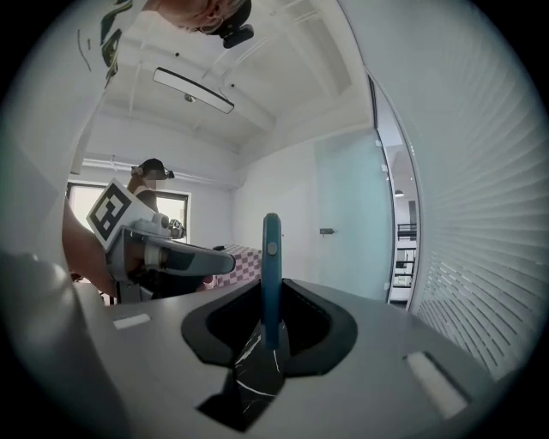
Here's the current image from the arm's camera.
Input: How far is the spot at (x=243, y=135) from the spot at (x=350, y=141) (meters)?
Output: Looks like 2.53 meters.
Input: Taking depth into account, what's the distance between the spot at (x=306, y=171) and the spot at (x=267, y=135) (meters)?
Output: Around 1.51 meters, point to point.
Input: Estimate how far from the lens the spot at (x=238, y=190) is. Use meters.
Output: 3.08 meters or so.
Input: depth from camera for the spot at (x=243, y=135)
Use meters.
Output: About 2.91 meters from the camera.
